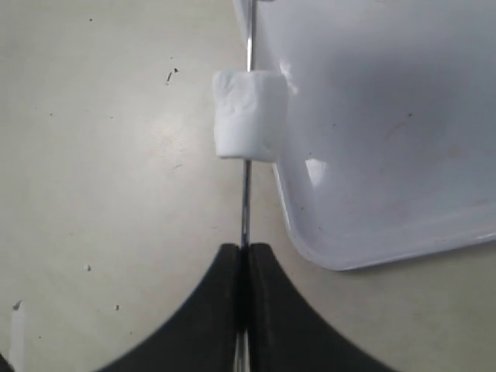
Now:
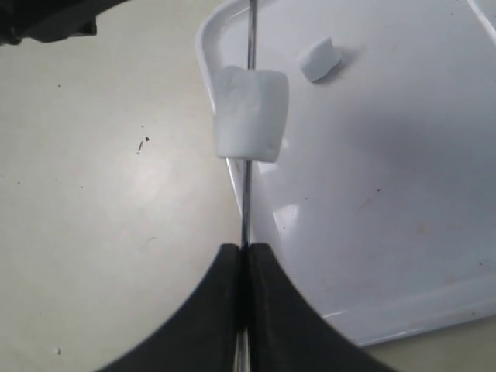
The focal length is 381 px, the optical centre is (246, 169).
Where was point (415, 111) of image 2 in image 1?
[453, 35]
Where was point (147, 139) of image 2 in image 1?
[176, 70]
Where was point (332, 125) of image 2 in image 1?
[364, 51]
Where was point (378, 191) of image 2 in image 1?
[408, 116]
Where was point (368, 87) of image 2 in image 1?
[405, 12]
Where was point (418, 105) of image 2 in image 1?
[456, 30]
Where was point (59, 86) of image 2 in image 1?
[91, 18]
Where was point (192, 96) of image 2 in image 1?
[222, 26]
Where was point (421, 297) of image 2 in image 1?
[443, 218]
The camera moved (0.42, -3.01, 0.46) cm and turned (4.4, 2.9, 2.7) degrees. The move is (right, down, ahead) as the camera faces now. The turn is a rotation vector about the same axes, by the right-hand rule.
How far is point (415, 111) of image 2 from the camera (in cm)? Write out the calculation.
Match in image 1: (453, 35)
Lens distortion: small
With the camera's turn undone = (453, 35) rotated by (-4.4, -2.9, -2.7) degrees = (419, 61)
Disparity in y = 61 − 111 = -50 px
Pixels from centre = 61 − 169 = -108 px
Depth = (focal length × move down − pixels from centre × move ahead) / disparity = (381 × (-3.01) − (-108) × 0.46) / (-50) = (-1146.81 − (-49.68)) / (-50) = -1097.13 / (-50) = 21.9 cm
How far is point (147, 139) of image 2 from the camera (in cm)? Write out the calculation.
Match in image 1: (176, 70)
Lens distortion: small
With the camera's turn undone = (176, 70) rotated by (-4.4, -2.9, -2.7) degrees = (153, 104)
Disparity in y = 104 − 139 = -35 px
Pixels from centre = 104 − 169 = -65 px
Depth = (focal length × move down − pixels from centre × move ahead) / disparity = (381 × (-3.01) − (-65) × 0.46) / (-35) = (-1146.81 − (-29.9)) / (-35) = -1116.91 / (-35) = 31.9 cm
